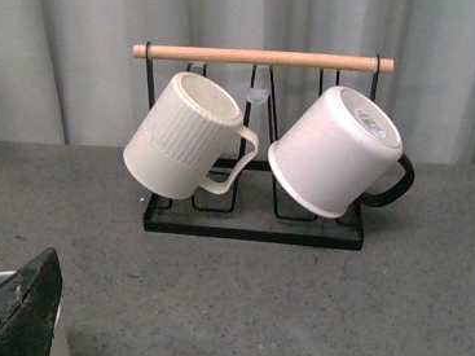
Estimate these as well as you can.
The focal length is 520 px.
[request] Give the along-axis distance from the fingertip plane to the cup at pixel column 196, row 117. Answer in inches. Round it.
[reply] 13 inches.
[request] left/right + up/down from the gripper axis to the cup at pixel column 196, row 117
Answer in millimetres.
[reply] Left 30 millimetres / down 131 millimetres.
